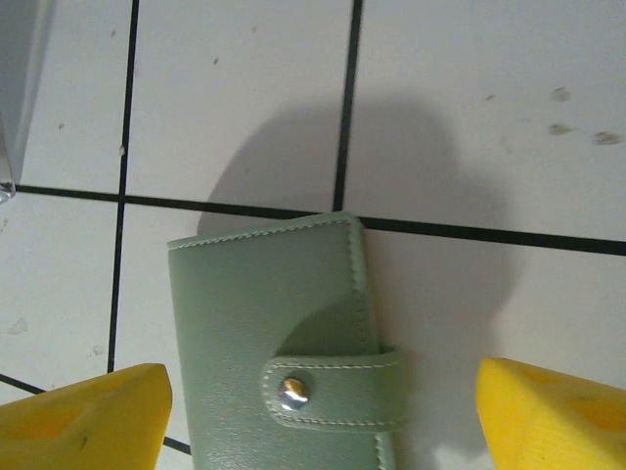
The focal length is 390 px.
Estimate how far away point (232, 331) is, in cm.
13.2
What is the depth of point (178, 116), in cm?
15.7
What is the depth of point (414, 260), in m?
0.124
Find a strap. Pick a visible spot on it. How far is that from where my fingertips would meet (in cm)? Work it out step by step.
Where the fingertips would meet: pixel (321, 381), depth ~ 9.3 cm
Strap: pixel (355, 392), depth ~ 11.1 cm
Ahead = object depth - fingertip depth = 11.1 - 9.3 = 1.8 cm
Right of the fingertips ~ 1.0 cm
Down from the fingertips ~ 1.0 cm
Total distance = sqrt(ahead**2 + right**2 + down**2) = sqrt(1.8**2 + 1.0**2 + 1.0**2) = 2.3 cm
